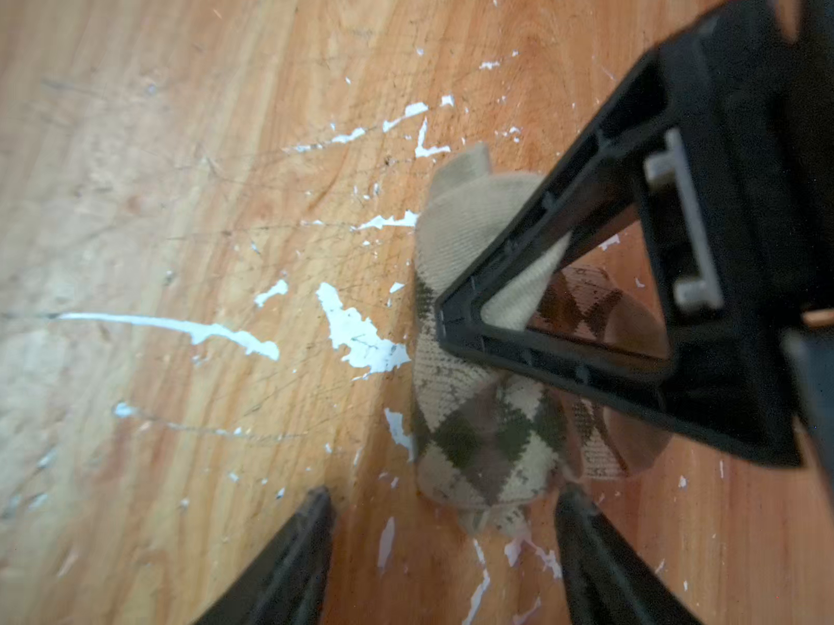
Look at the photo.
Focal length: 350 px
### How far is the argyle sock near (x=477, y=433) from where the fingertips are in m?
0.02 m

